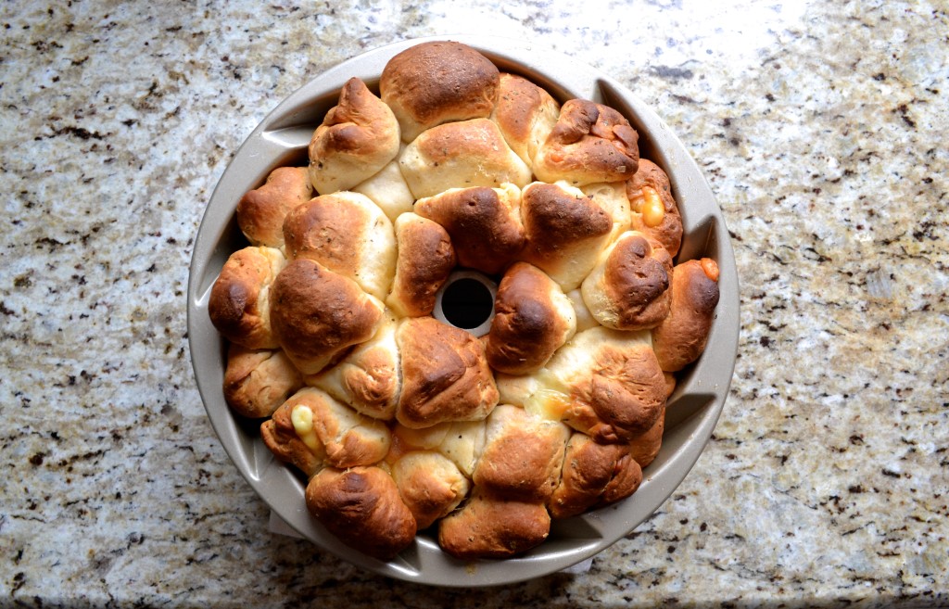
Seen from the camera, the bundt pan located at (681,404) lies at a depth of 58.5 centimetres.
Measured in 3D, the distance from the point at (643,57) to the bundt pan located at (681,404) is 24.0 centimetres.
The pull apart bread located at (429,375) sits 52.6 centimetres from the camera.
